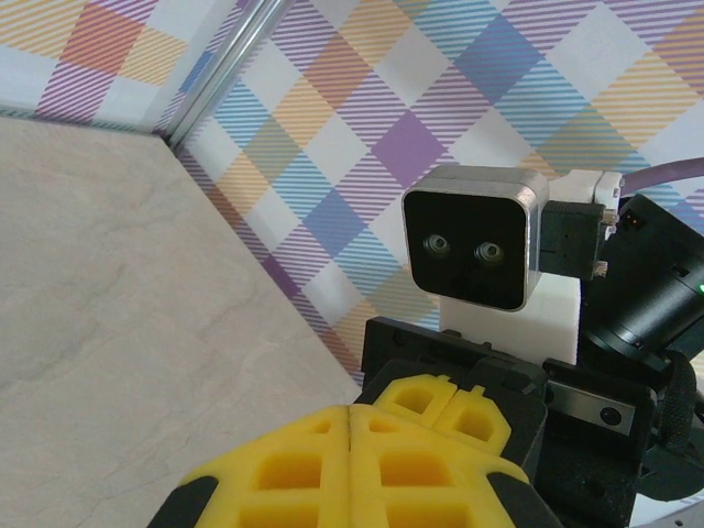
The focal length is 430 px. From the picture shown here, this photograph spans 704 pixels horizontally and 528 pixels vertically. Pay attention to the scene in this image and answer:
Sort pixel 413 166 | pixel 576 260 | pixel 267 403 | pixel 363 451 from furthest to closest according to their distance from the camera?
pixel 413 166
pixel 267 403
pixel 576 260
pixel 363 451

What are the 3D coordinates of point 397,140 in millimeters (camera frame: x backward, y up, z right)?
(-683, 198, 82)

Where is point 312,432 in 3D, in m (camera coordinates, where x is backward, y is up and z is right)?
(-0.078, -0.030, -0.006)

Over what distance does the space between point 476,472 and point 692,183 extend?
2.214 feet

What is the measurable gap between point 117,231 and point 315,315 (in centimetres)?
36.6

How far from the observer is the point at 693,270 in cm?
16.8

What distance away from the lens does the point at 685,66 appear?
21.03 inches

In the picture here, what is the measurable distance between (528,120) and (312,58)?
358 millimetres

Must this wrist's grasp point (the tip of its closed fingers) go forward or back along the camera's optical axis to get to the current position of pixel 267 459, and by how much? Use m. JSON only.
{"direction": "back", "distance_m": 0.023}

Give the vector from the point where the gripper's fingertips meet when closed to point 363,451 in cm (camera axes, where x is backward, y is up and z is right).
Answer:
(2.3, 0.5, 0.2)

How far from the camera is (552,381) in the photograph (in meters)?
0.143

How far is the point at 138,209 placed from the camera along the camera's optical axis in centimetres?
59.8

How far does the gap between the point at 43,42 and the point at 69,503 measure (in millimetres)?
521

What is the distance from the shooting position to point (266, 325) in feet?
2.069

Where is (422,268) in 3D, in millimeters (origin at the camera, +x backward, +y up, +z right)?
(-149, -1, 27)

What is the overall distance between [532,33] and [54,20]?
612 millimetres

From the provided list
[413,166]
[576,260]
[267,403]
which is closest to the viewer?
[576,260]

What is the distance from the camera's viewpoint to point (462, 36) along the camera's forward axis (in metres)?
0.621

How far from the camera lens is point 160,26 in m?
0.623

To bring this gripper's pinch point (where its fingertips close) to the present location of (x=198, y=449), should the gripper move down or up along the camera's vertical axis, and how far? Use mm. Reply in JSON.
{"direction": "down", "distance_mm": 148}

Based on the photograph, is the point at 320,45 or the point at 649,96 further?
the point at 320,45

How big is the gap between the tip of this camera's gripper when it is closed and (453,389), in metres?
0.048

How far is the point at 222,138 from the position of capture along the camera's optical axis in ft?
2.637

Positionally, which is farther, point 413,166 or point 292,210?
point 292,210

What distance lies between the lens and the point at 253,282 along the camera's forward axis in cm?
68.0

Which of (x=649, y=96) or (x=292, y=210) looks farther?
(x=292, y=210)

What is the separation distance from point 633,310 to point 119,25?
2.216 ft
